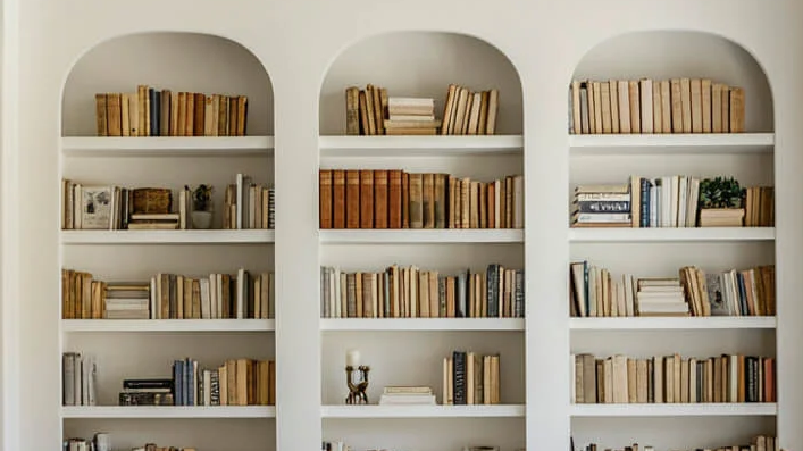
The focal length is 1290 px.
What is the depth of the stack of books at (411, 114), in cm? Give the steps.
Edges: (384, 123), (439, 123)
Real size: about 27.0 cm
Size in pixels = 439 - 384 = 55 px
Depth = focal length * real size / size in pixels = 1290 * 27.0 / 55 = 633.3 cm
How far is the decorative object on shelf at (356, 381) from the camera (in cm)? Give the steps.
Edges: (356, 351), (356, 404)
Real size: about 26.3 cm
Size in pixels = 404 - 351 = 53 px
Depth = focal length * real size / size in pixels = 1290 * 26.3 / 53 = 640.1 cm
